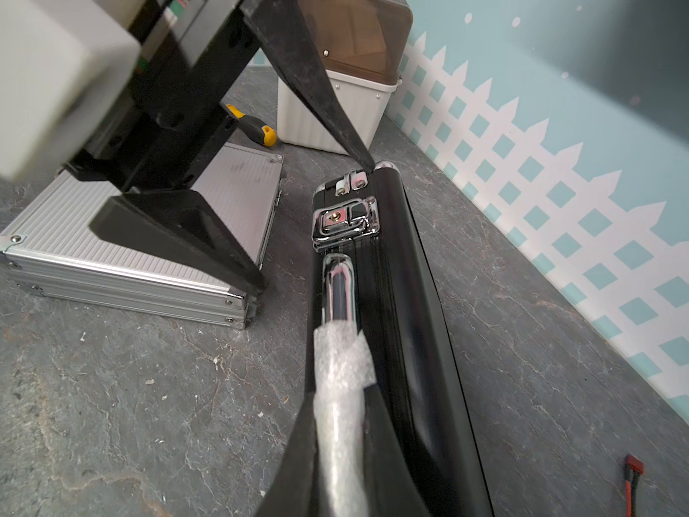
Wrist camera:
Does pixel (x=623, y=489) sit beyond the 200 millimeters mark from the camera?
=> Yes
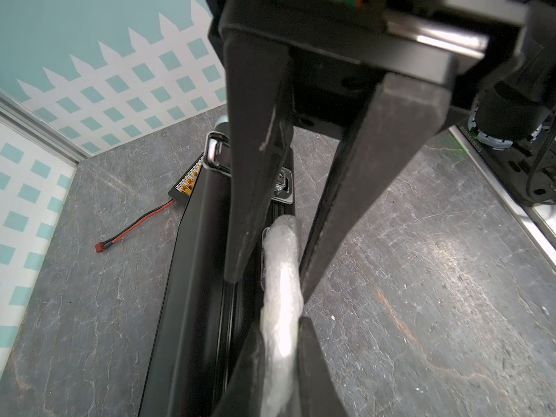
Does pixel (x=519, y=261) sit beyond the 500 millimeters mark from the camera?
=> No
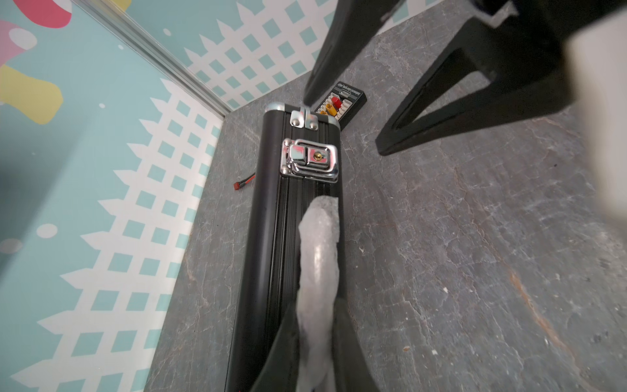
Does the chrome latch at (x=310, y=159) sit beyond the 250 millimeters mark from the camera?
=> No
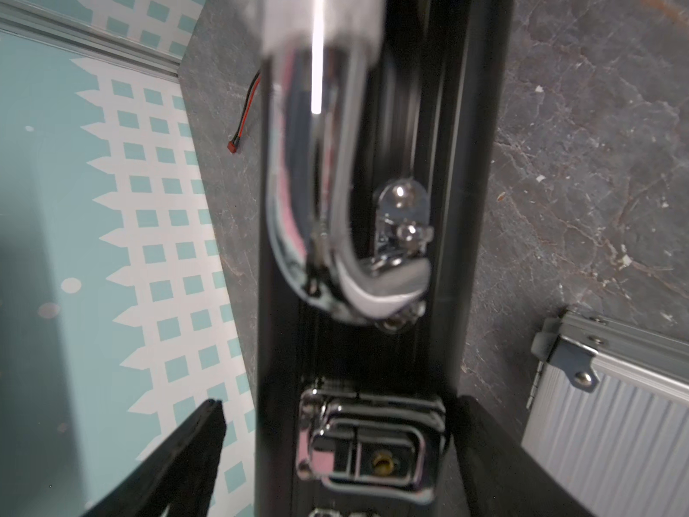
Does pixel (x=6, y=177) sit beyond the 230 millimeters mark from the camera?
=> Yes
